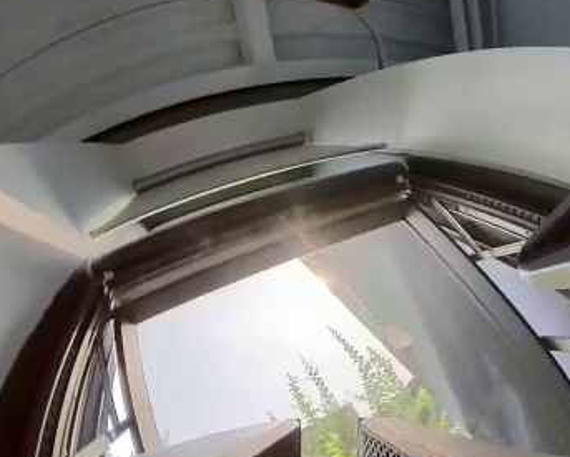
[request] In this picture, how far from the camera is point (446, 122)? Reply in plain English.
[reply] It's about 47.0 centimetres away.
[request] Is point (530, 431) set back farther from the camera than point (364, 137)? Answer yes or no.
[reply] no
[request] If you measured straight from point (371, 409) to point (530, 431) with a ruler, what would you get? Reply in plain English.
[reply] About 31.8 centimetres.
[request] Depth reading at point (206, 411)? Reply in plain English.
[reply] 31.8 centimetres from the camera.
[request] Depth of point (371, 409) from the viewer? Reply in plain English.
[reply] Close to 29.9 centimetres.
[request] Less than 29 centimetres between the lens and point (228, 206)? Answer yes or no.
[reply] no
